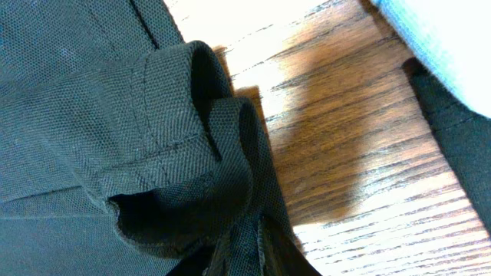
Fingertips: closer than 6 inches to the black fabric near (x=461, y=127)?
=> Yep
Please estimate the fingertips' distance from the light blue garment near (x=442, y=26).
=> 3.4 inches
